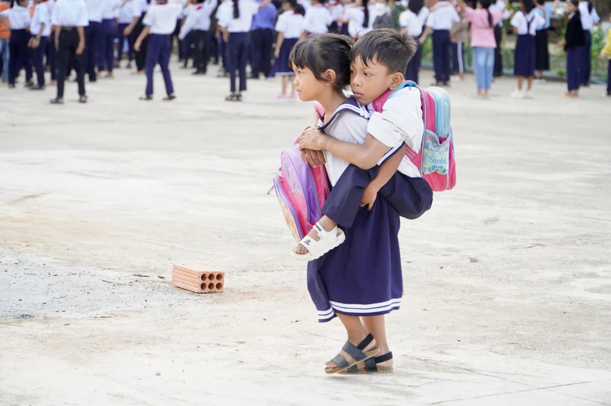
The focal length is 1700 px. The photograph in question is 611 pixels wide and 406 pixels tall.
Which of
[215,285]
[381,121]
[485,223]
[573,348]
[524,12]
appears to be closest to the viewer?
[381,121]

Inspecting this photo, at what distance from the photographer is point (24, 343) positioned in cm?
738

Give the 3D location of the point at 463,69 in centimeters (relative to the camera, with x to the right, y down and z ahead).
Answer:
(376, -318, 4049)

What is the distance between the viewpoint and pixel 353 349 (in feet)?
23.0

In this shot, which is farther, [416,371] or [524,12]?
[524,12]

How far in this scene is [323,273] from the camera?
22.7 ft

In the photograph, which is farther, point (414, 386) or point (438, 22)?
point (438, 22)

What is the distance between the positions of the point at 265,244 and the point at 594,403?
563cm

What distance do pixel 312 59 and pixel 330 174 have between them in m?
0.47

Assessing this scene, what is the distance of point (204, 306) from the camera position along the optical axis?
29.5ft

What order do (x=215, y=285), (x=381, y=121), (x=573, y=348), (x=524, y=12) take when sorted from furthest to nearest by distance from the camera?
(x=524, y=12), (x=215, y=285), (x=573, y=348), (x=381, y=121)

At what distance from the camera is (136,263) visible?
10.5m

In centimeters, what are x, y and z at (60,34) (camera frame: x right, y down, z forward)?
(-373, -256, 2586)

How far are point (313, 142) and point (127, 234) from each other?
17.4 feet

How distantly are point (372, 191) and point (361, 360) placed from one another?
0.78 m

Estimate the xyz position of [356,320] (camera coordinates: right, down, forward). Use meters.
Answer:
(0.21, 0.48, 6.99)

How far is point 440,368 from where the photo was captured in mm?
7143

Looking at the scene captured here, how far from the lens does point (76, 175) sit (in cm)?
1599

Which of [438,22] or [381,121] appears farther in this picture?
[438,22]

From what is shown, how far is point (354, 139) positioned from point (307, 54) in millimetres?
388

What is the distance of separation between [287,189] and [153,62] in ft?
71.3

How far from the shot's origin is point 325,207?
6636mm

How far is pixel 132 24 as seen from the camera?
38.7m
